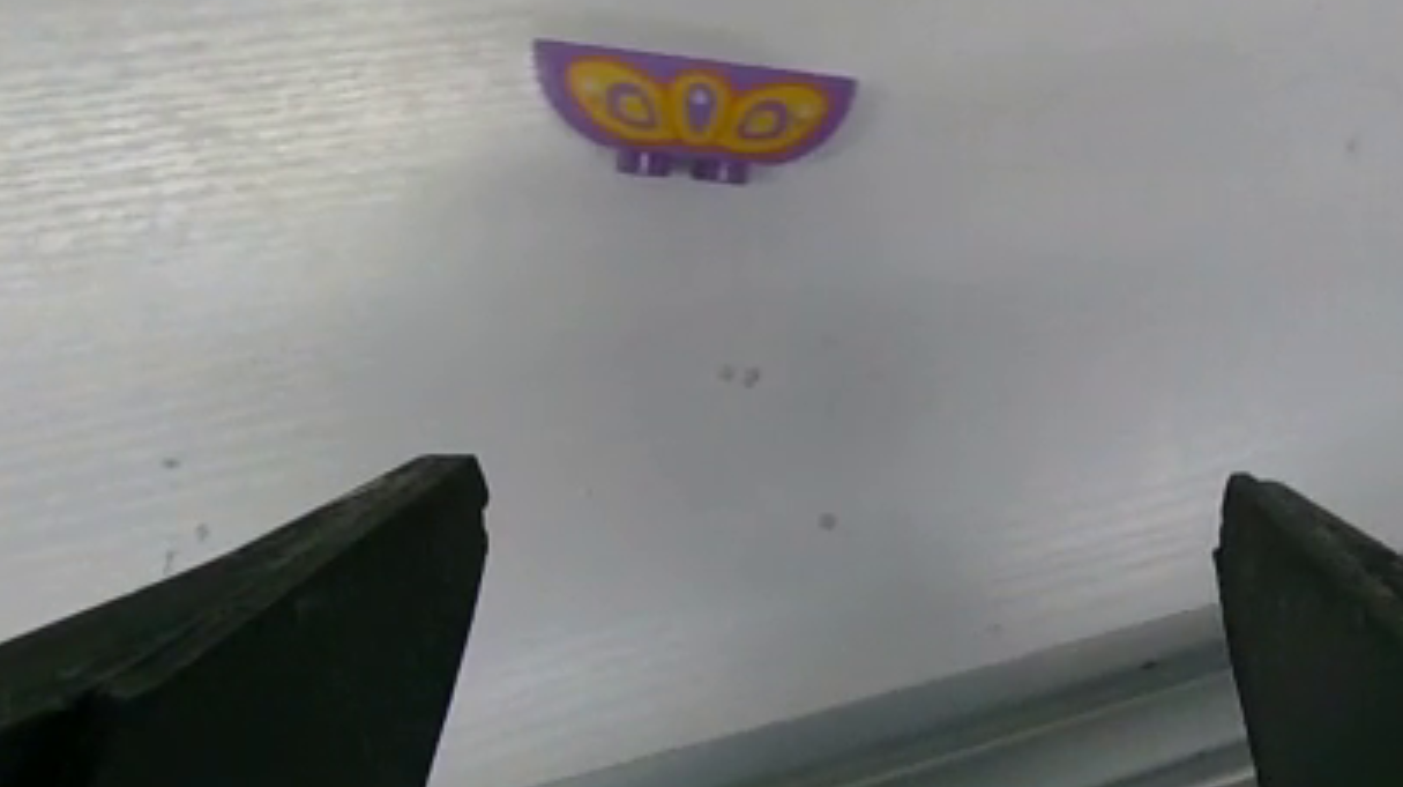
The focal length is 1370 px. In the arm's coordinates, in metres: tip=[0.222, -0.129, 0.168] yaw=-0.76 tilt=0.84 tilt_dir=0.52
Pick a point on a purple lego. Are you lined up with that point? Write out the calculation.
Purple lego: pixel (670, 116)
Where the gripper would land if it went straight down: (655, 363)
Error right in the picture: about -0.001 m
Error up in the picture: about 0.052 m
Picture right, in the arm's axes = (cos(yaw), sin(yaw)) = (cos(-0.76), sin(-0.76)) = (0.725, -0.689)
Picture up, in the arm's axes = (-sin(yaw), cos(yaw)) = (0.689, 0.725)
Move = error right * picture right + error up * picture up = -0.001 * (0.725, -0.689) + 0.052 * (0.689, 0.725) = (0.035, 0.038) m
New position = tip + move = (0.222, -0.129) + (0.035, 0.038) = (0.257, -0.091) m
Distance to move = sqrt(0.035^2 + 0.038^2) = 0.052 m
Lined up (within 0.02 m)? 0.052 >= 0.02, so no
